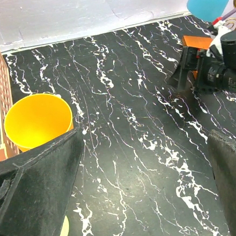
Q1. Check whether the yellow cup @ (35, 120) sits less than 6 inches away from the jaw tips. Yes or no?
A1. no

